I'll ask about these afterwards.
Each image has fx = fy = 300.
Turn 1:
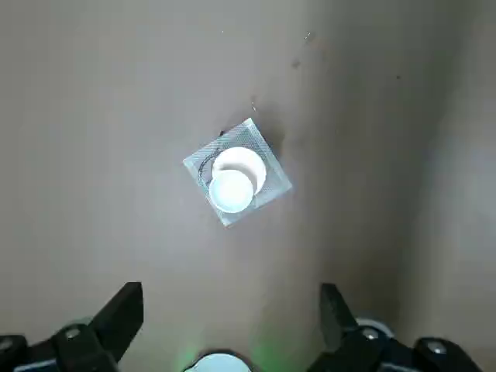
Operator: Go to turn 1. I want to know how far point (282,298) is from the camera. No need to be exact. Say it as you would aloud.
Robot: Sixty-seven centimetres
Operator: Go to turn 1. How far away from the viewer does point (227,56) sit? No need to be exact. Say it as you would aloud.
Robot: Fifty-five centimetres
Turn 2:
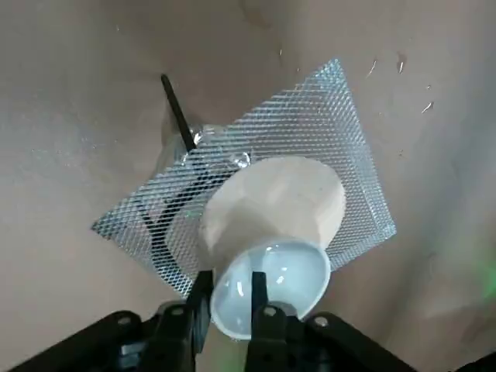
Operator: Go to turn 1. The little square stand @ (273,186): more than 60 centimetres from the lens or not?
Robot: No
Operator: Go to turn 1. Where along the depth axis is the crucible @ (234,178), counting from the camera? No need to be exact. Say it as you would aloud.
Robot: Forty-five centimetres
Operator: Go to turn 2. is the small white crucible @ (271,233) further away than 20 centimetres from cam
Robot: No
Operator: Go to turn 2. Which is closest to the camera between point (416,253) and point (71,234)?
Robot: Point (71,234)
